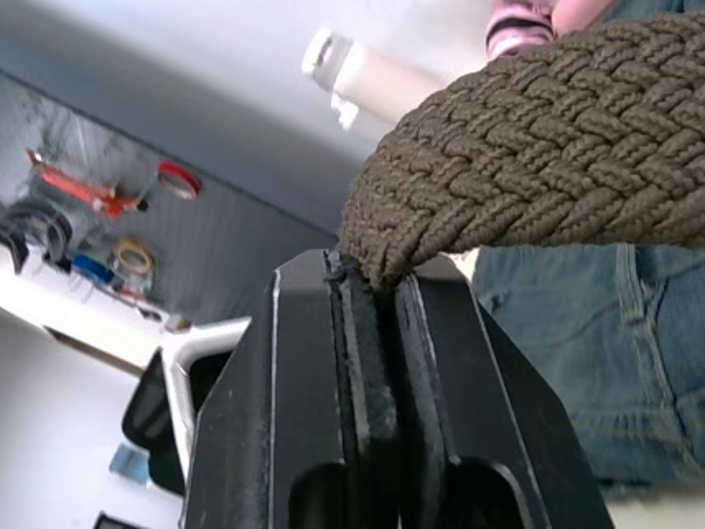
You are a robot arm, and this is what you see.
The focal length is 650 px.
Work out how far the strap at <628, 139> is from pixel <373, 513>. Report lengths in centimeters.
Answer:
4.8 centimeters.
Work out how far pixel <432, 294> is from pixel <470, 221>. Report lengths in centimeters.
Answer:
0.9 centimeters.
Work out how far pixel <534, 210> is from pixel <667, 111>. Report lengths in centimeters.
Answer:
1.8 centimeters.
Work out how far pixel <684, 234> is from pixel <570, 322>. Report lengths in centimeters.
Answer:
29.2 centimeters.
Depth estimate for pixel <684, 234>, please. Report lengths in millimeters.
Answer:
71 millimeters.
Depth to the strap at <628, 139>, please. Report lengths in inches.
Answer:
2.8 inches.
